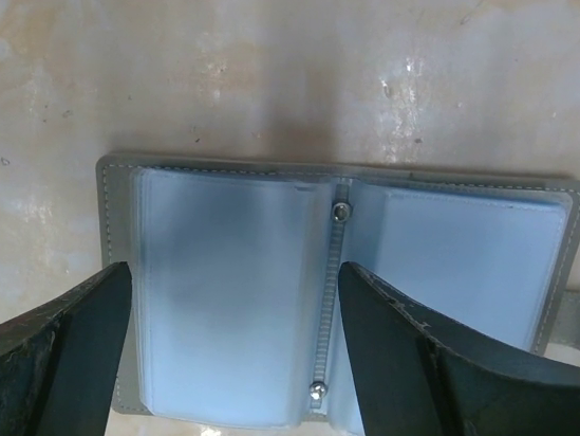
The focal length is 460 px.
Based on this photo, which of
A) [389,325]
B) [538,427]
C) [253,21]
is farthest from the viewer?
[253,21]

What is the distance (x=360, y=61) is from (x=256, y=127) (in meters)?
0.04

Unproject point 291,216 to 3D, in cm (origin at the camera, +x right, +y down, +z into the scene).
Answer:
(0.0, -0.1, 14.4)

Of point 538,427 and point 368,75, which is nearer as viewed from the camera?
point 538,427

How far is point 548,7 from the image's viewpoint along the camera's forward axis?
139mm

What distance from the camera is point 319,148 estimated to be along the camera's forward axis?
0.490ft

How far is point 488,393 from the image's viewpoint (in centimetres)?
6.4

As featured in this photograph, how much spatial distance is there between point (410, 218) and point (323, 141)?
3.6 cm

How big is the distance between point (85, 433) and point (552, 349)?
16.5 centimetres

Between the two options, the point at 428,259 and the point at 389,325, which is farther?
the point at 428,259

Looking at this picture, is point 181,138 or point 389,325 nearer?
point 389,325

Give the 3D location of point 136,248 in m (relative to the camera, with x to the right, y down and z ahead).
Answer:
(-0.051, 0.010, 0.149)

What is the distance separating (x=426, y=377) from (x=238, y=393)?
10.0 cm

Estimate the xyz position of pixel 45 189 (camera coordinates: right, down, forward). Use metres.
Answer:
(-0.084, -0.010, 0.149)

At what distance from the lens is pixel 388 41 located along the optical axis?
13.9 centimetres

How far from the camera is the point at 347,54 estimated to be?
140 millimetres

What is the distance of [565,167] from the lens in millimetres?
156

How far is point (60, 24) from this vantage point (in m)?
0.13

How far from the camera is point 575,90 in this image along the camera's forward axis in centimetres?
14.8

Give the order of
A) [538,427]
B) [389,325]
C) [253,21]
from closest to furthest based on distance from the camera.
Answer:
[538,427]
[389,325]
[253,21]

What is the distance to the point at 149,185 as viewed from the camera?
14.0cm

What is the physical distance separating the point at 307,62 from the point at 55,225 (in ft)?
0.34

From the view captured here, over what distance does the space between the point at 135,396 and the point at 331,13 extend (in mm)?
156
